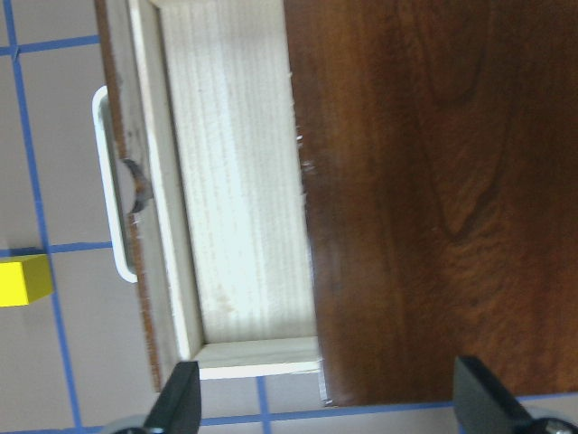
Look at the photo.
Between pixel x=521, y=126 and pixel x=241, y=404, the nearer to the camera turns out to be pixel x=521, y=126.
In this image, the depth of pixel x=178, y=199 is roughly 36.6 cm.
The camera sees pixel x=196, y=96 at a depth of 36.7 cm.
